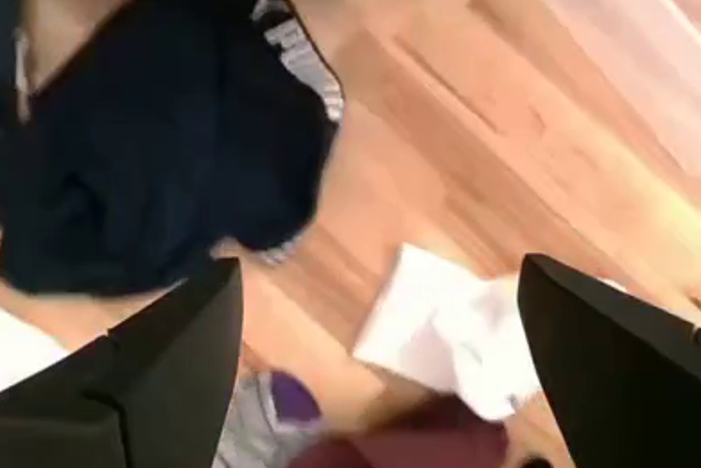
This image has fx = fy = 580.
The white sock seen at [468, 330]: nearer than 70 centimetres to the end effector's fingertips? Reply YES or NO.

YES.

